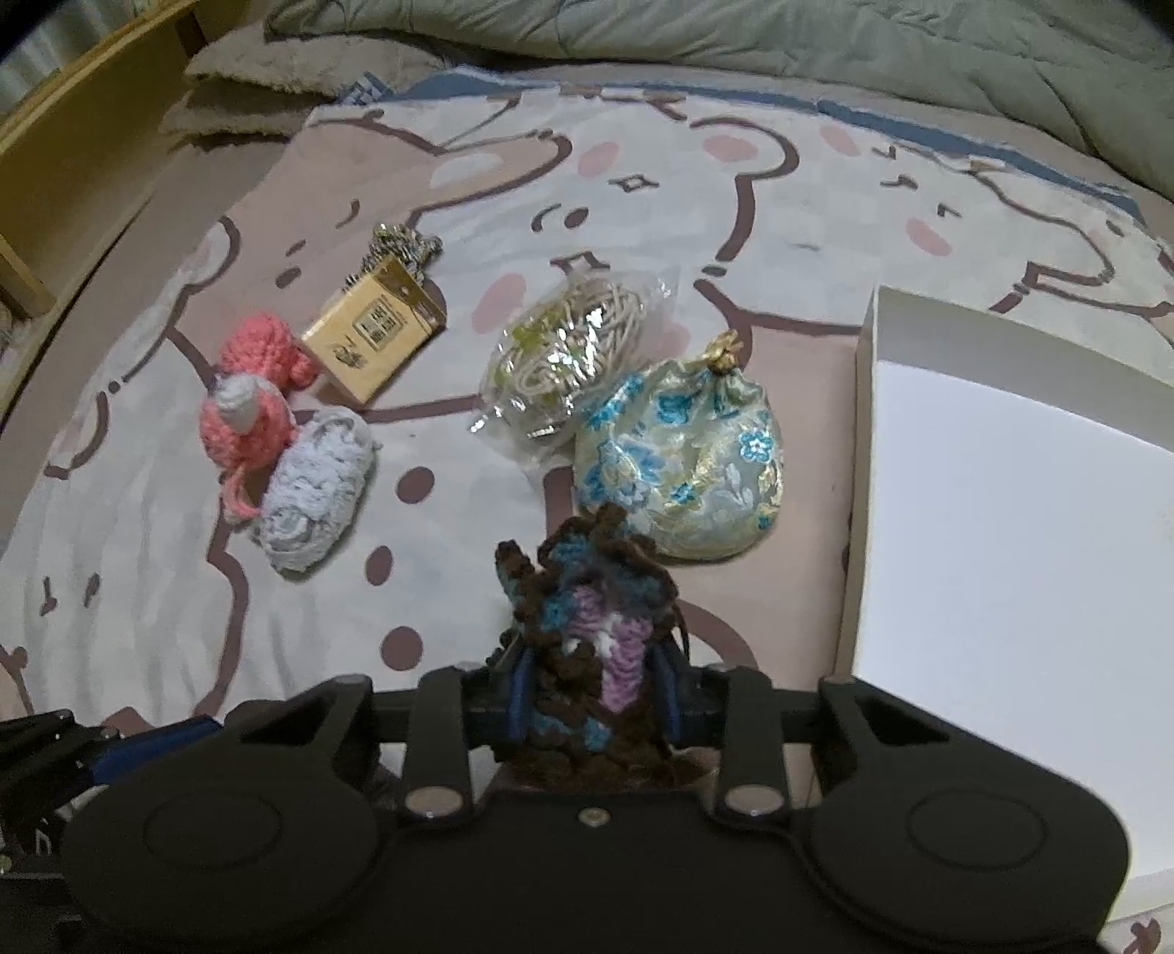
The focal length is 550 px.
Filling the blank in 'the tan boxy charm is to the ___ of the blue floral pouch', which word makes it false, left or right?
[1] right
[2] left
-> 1
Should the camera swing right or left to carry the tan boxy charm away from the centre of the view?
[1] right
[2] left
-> 1
